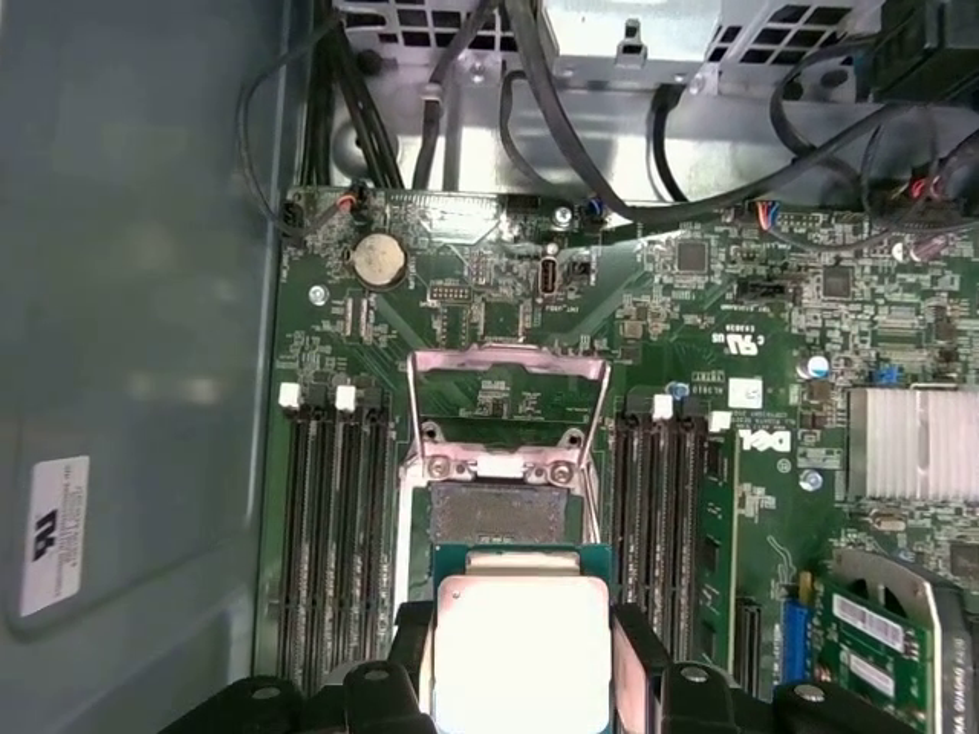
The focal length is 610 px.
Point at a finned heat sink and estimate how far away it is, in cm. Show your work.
Position in the image: (918, 442)
Edge pixels: (913, 390), (913, 499)
Size in pixels = 499 - 390 = 109 px
True size ≈ 4.1 cm
Distance = focal length * true size / size in pixels = 610 * 4.1 / 109 = 22.9 cm
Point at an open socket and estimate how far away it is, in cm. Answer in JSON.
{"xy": [499, 514], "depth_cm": 23.0}
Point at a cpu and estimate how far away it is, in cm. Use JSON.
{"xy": [522, 644], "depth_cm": 14.5}
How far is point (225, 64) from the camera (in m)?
0.186
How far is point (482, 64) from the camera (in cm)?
25.4
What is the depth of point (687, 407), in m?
0.219
